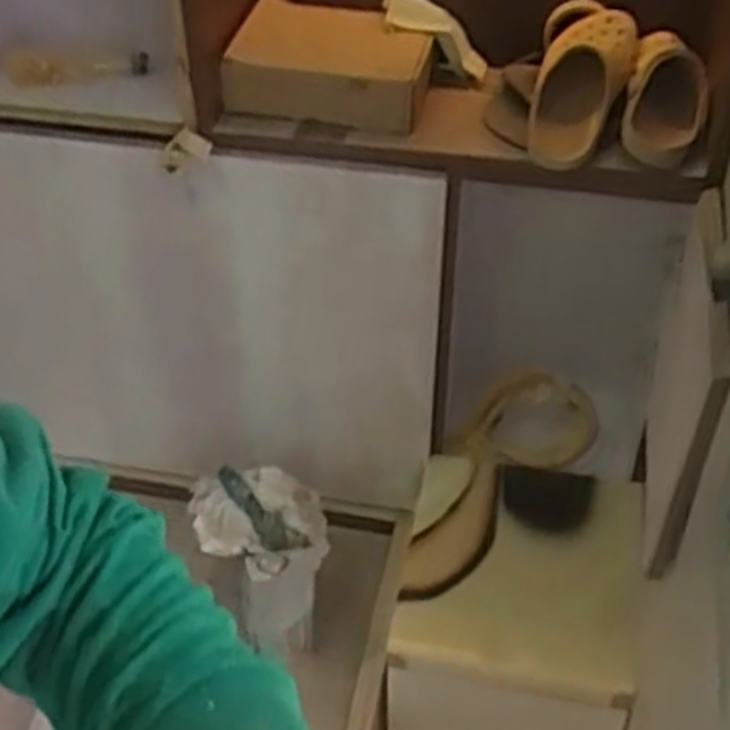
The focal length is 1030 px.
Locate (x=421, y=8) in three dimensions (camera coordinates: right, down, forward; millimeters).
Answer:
(82, -516, 1508)

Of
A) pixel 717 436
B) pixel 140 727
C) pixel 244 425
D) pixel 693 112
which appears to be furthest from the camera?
pixel 244 425

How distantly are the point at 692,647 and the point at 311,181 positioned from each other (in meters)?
0.843

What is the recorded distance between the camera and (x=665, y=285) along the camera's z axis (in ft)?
4.820

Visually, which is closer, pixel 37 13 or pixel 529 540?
pixel 37 13

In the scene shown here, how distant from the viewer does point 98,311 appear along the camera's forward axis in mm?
1748

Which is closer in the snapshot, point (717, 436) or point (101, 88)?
point (717, 436)

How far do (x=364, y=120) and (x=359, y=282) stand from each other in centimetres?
23.0

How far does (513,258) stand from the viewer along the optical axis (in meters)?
1.613

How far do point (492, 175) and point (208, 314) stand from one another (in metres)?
0.529

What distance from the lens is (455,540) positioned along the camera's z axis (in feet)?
5.546

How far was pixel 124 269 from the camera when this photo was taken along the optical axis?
1.677 meters

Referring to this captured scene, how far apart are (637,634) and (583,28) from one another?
878 millimetres

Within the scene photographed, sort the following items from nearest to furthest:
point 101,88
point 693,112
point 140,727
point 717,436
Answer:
point 140,727
point 717,436
point 693,112
point 101,88

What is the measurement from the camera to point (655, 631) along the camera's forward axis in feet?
4.907

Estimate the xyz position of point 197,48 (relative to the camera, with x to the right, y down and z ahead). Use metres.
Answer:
(-0.233, -0.441, 1.449)

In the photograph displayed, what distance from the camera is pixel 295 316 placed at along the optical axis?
1620mm

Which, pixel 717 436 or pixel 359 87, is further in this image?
pixel 359 87

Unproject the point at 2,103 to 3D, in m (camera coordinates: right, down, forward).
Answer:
(-0.528, -0.381, 1.511)

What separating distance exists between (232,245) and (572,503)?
685mm

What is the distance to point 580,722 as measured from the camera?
1.471 metres

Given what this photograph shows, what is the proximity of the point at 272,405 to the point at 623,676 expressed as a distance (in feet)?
2.335

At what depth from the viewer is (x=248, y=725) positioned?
0.346 metres
